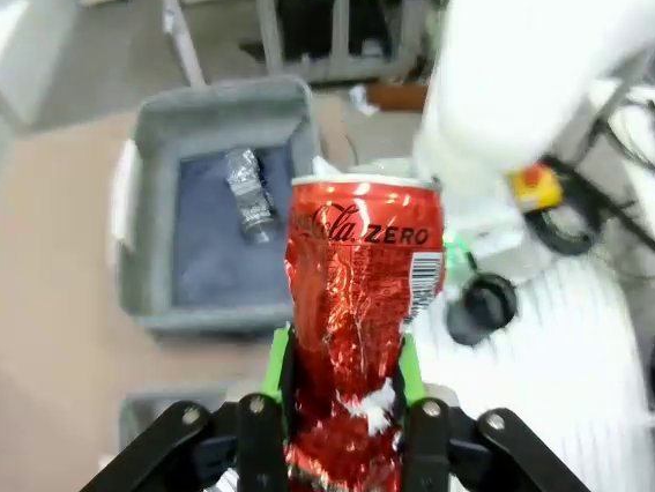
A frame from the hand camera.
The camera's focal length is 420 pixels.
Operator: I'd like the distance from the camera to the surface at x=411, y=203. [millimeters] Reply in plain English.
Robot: Depth: 118 millimeters.
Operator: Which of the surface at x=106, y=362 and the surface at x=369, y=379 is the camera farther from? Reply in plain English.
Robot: The surface at x=106, y=362 is the farther one.
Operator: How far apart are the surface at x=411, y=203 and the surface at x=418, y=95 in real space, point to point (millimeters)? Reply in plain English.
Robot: Best guess: 1719 millimeters.
